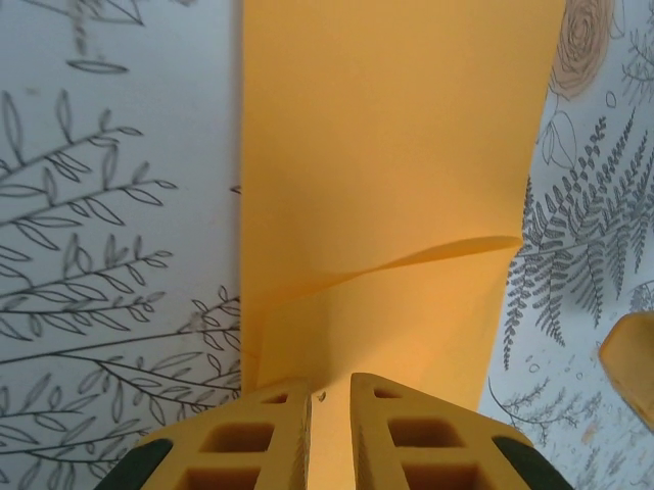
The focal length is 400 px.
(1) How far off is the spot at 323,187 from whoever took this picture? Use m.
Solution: Somewhere near 0.088 m.
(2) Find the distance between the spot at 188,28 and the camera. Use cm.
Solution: Approximately 6.6 cm.
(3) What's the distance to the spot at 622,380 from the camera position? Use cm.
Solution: Looks like 11.8 cm.
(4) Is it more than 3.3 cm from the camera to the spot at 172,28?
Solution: Yes
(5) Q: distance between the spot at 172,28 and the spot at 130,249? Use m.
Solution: Estimated: 0.038 m.
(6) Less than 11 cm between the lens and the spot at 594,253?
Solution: No
